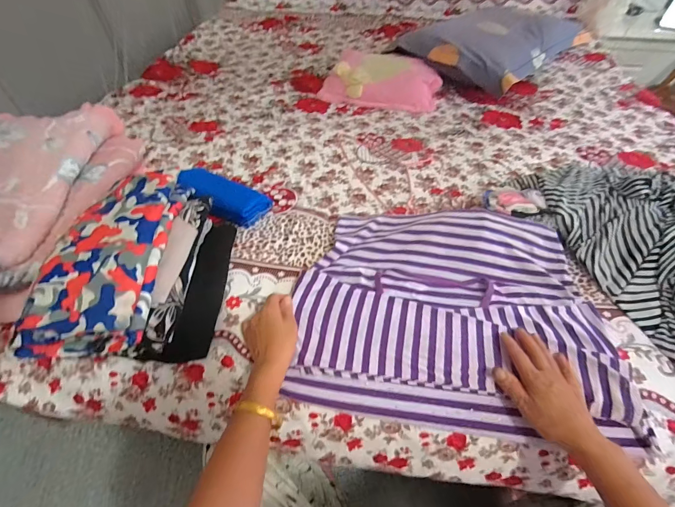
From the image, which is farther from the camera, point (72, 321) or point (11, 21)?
point (11, 21)

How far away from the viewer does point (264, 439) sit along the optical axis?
0.351 m

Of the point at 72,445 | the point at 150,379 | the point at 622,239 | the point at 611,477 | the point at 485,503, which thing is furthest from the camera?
the point at 72,445

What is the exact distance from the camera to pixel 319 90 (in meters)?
1.016

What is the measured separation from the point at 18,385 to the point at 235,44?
131.9 centimetres

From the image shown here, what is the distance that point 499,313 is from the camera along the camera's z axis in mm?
496

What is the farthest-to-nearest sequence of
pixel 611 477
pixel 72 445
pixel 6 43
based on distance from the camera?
pixel 6 43
pixel 72 445
pixel 611 477

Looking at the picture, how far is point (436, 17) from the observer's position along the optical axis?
1.453m

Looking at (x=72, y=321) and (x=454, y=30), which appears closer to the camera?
(x=72, y=321)

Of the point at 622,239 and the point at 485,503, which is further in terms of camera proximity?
the point at 485,503

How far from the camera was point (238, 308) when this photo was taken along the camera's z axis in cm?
51.5

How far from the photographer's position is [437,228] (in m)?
0.583

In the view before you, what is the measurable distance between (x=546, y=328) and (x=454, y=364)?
16.1 centimetres

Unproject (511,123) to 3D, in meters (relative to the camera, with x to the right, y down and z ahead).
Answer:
(0.497, -0.369, 0.913)

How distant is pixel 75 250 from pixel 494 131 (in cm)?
97.1

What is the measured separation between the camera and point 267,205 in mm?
669

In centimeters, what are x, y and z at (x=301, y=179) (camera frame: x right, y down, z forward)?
(-8.3, -17.1, 74.0)

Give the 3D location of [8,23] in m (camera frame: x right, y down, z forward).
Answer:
(-0.992, -0.692, 0.967)

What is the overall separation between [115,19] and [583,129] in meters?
1.688

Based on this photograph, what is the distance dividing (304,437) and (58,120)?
2.505ft

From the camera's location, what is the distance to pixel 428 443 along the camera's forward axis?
0.412 metres

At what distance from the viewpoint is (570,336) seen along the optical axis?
464mm

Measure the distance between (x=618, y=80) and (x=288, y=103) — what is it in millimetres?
1104
